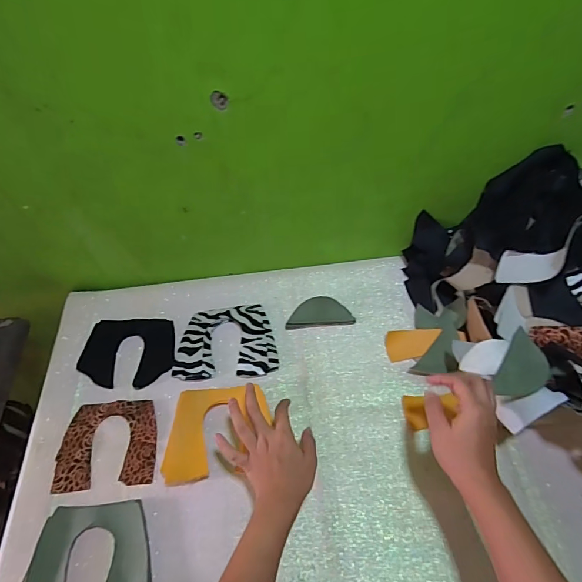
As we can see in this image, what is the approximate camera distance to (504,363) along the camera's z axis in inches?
20.59

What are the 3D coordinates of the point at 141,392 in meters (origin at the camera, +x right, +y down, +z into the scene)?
(-0.236, 0.161, 0.643)

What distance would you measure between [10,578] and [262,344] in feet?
1.421

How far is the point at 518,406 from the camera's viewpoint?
0.498 metres

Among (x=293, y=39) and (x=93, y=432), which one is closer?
(x=293, y=39)

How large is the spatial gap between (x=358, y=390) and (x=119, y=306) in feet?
1.449

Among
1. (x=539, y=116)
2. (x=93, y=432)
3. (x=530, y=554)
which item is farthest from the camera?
(x=93, y=432)

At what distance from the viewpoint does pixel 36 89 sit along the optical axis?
1.555 feet

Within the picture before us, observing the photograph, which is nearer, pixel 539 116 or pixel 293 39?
pixel 293 39

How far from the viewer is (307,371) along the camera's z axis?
2.120 ft

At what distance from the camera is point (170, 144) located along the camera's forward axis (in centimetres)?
53.8

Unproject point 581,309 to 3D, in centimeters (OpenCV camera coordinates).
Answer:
(36.1, 2.3, 50.5)

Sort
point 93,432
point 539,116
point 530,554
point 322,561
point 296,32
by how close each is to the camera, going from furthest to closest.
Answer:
point 93,432, point 539,116, point 322,561, point 296,32, point 530,554

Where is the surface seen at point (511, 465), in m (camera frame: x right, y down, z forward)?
(0.300, 0.237, 0.553)

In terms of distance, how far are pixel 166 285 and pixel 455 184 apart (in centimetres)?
52.5

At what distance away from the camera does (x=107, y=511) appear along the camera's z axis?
54.2 cm

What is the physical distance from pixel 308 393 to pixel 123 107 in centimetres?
46.5

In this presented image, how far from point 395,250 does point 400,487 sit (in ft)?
1.277

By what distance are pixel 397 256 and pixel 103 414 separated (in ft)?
1.843

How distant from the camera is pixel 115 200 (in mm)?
609

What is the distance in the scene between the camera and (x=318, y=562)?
0.504m

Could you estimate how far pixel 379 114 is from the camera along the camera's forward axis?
0.521m

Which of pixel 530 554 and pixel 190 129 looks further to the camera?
pixel 190 129
